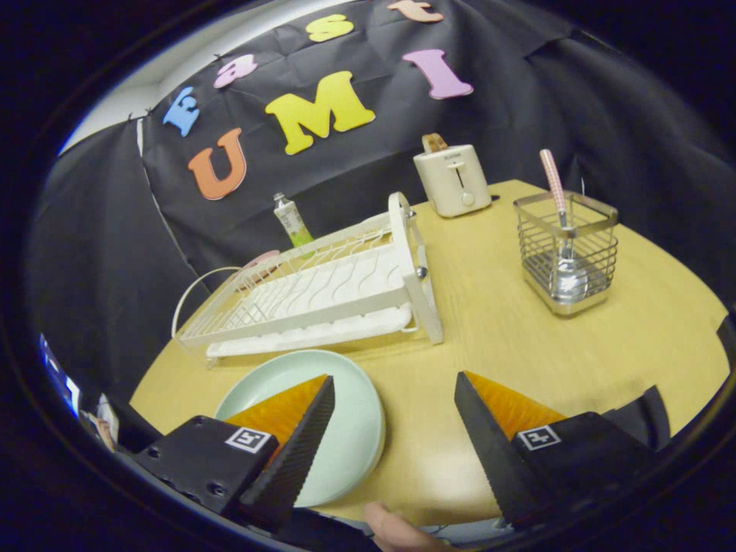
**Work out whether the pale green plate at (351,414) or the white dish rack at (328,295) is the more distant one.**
the white dish rack

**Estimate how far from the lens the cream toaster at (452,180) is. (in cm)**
45.9cm

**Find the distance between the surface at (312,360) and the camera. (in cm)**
25.3cm

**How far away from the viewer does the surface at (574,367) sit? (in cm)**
13.7cm

